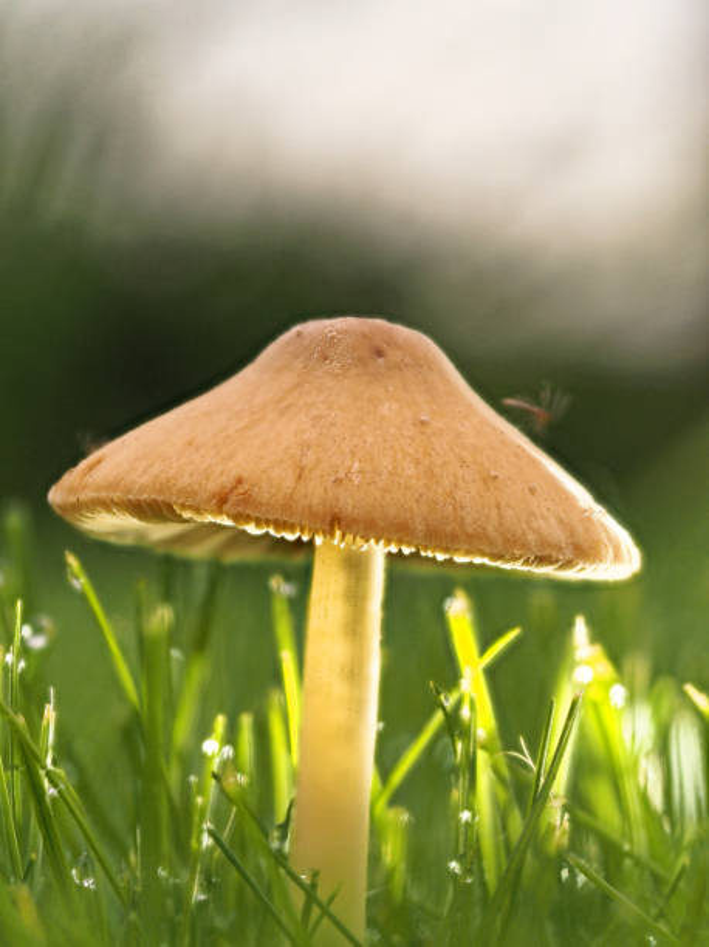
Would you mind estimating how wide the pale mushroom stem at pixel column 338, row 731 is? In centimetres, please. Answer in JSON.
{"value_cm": 0.5}
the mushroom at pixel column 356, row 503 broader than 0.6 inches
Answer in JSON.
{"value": true}
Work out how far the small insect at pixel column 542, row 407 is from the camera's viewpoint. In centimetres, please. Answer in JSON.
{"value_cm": 11.3}
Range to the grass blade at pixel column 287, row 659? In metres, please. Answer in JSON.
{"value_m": 0.111}
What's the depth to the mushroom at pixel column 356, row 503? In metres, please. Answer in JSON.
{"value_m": 0.090}
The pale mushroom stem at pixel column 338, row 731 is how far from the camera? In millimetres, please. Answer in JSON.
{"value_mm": 103}
